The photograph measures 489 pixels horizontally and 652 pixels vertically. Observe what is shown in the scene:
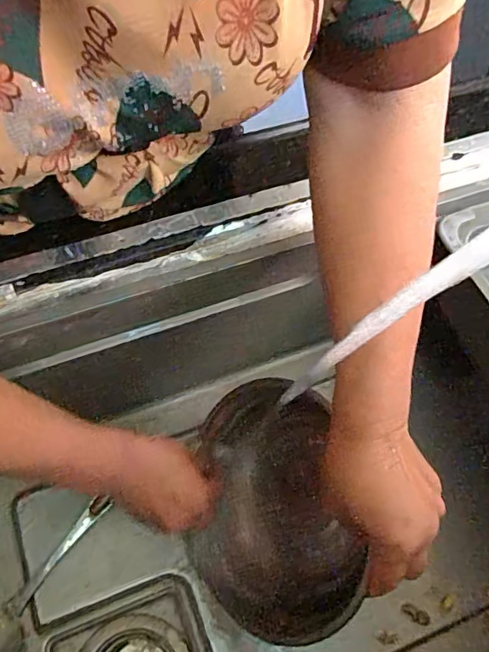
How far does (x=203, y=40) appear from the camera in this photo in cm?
19.6

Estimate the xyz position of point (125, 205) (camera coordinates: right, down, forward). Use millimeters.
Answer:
(-82, -82, 333)

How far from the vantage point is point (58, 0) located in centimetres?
17.0

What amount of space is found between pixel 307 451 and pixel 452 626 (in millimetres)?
197

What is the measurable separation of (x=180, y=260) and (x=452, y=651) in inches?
15.79

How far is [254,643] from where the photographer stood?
40.6 cm

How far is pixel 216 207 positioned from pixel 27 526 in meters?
0.34

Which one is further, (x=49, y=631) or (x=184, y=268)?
(x=49, y=631)

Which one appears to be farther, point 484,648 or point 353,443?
point 484,648

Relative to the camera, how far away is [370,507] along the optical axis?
0.29 meters

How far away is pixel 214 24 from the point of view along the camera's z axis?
193mm

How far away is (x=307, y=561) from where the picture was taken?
1.331 ft

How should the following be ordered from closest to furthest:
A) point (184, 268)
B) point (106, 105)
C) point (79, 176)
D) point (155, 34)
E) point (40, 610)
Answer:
point (155, 34) → point (106, 105) → point (79, 176) → point (184, 268) → point (40, 610)

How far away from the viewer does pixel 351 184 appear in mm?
279

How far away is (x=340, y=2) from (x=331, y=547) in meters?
0.38

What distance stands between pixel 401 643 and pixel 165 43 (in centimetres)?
49.2

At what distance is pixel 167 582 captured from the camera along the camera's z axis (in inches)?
17.46

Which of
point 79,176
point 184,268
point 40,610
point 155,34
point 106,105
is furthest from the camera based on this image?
point 40,610

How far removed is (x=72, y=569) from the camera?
424 millimetres

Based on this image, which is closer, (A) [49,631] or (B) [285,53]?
(B) [285,53]

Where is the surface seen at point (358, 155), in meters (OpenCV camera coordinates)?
(0.063, -0.094, 0.272)

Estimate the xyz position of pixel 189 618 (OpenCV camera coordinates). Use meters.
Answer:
(-0.050, 0.268, 0.429)

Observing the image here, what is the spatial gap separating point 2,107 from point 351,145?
0.18m
